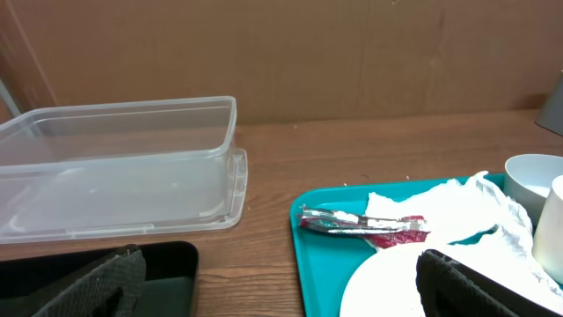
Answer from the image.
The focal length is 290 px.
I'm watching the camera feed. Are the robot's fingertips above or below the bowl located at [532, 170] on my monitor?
below
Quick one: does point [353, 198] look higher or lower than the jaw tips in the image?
higher
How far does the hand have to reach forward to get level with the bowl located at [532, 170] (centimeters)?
25.1
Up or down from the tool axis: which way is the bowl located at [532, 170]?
down
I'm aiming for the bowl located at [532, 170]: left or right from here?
right
